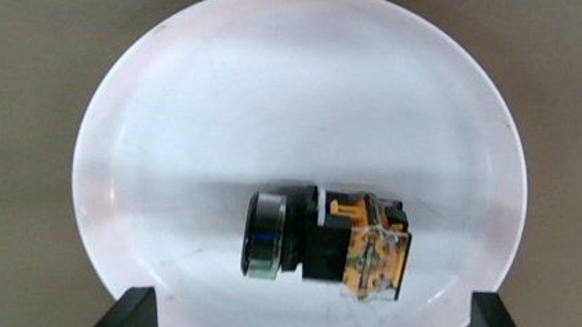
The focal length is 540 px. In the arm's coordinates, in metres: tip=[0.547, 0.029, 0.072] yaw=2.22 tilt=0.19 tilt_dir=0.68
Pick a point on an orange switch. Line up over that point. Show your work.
Orange switch: pixel (324, 243)
Where the gripper would land: (323, 226)
Gap right in the image ≈ 0.000 m
Gap up in the image ≈ -0.008 m
Image right, in the arm's axes = (cos(yaw), sin(yaw)) = (cos(2.22), sin(2.22)) = (-0.605, 0.797)
Image up, in the arm's axes = (-sin(yaw), cos(yaw)) = (-0.797, -0.605)
Move = gap right · image right + gap up · image up = 0.000 · (-0.605, 0.797) + (-0.008) · (-0.797, -0.605) = (0.006, 0.005) m
Goal = tip + move = (0.547, 0.029) + (0.006, 0.005) = (0.553, 0.034) m
Length of the move = √(0.006² + 0.005²) = 0.008 m
Lined up already (within 0.02 m)? 0.008 < 0.02, so yes
